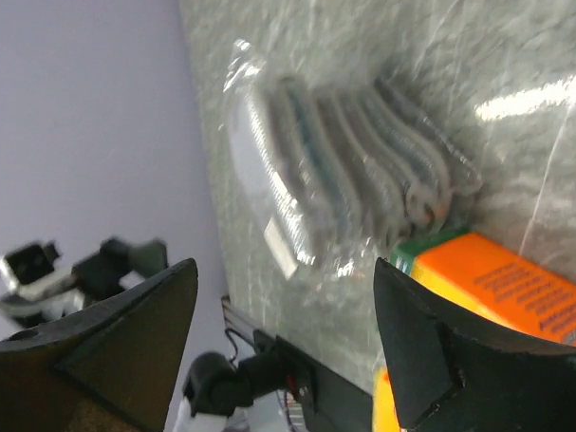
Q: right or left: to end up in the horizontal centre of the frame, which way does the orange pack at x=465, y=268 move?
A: left
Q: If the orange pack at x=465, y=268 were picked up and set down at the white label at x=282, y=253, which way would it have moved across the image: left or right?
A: left
